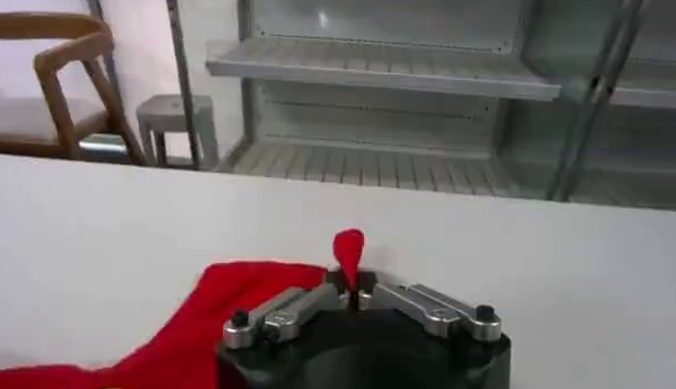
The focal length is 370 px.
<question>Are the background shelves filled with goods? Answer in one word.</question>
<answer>No</answer>
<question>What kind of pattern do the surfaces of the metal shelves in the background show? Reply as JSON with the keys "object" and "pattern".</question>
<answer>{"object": "shelves", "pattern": "parallel lines"}</answer>
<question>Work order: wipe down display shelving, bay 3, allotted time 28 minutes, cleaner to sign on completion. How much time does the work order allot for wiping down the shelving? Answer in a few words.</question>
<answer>28 minutes</answer>
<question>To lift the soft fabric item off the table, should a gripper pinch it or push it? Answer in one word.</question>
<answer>Pinch</answer>
<question>Distance of the spot at x=203, y=321 from the lens in millimeters? Roughly is fine.</question>
<answer>roughly 196 mm</answer>
<question>Tell me the distance from the viewpoint to the spot at pixel x=49, y=151. Answer in millimeters. Roughly is fine.</question>
<answer>roughly 1131 mm</answer>
<question>Camera distance of the table at x=563, y=289 in millimeters? Roughly is fine.</question>
<answer>roughly 229 mm</answer>
